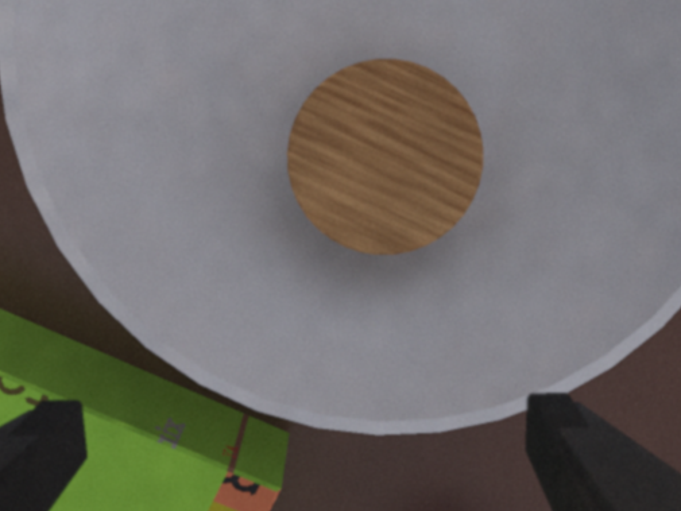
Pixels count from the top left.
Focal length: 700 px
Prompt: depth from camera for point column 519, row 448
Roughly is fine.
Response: about 20 centimeters

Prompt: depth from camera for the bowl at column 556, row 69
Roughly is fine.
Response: about 17 centimeters

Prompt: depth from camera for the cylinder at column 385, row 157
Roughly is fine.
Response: about 15 centimeters

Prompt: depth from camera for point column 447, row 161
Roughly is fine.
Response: about 15 centimeters

